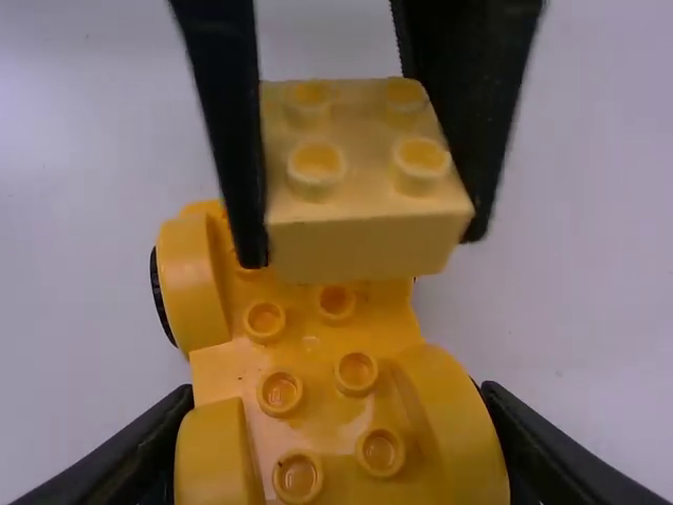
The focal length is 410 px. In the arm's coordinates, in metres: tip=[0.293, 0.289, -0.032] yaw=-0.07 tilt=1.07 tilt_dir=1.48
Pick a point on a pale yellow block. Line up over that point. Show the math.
Pale yellow block: at (358, 201)
Going straight down, the gripper lands at: (340, 408)
Offset right in the picture ≈ 0.001 m
Offset up in the picture ≈ 0.017 m
Picture right, in the arm's axes = (cos(yaw), sin(yaw)) = (cos(-0.07), sin(-0.07)) = (0.998, -0.070)
Picture up, in the arm's axes = (-sin(yaw), cos(yaw)) = (0.070, 0.998)
Move = offset right · picture right + offset up · picture up = 0.001 · (0.998, -0.070) + 0.017 · (0.070, 0.998) = (0.002, 0.017) m
Target = tip + move = (0.293, 0.289) + (0.002, 0.017) = (0.295, 0.306) m
Distance to move = √(0.002² + 0.017²) = 0.017 m
Lined up before moving (within 0.02 m)? 0.017 < 0.02, so yes
